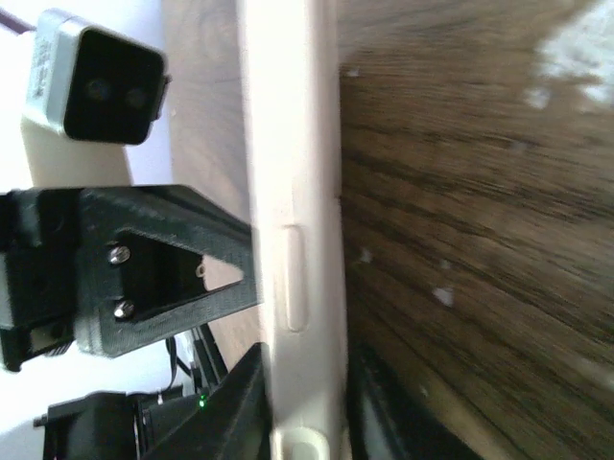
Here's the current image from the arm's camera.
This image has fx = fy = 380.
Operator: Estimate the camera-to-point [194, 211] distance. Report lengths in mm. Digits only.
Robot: 150
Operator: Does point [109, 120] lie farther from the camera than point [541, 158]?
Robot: Yes
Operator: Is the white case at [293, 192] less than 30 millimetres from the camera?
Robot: No
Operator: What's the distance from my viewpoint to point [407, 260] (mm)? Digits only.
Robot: 102
